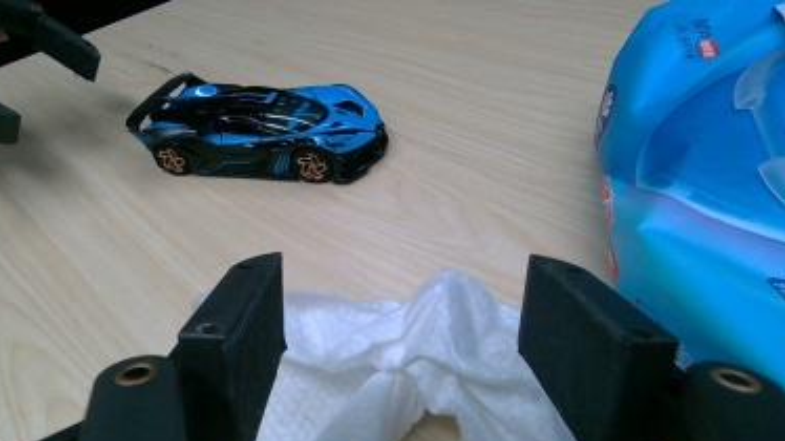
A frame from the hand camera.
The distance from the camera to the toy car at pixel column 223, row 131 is 10.3 inches.
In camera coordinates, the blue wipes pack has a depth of 5.9 inches.
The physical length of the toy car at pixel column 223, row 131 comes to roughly 6.1 inches.
